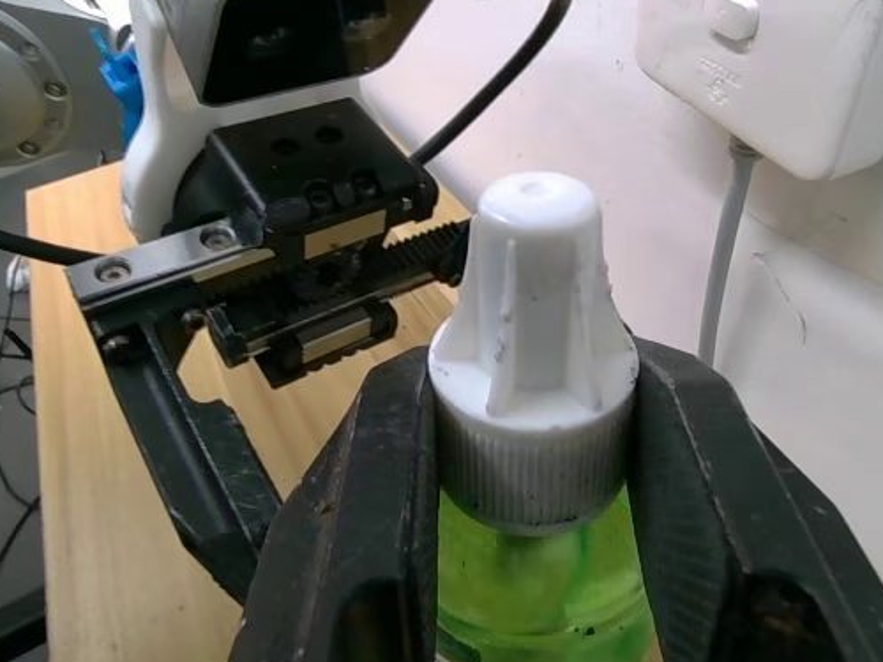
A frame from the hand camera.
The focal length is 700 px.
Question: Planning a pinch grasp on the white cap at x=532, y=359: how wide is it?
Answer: 1.0 inches.

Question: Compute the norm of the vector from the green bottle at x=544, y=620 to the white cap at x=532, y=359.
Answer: 1.5 inches.

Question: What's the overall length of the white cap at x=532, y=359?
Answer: 1.7 inches.

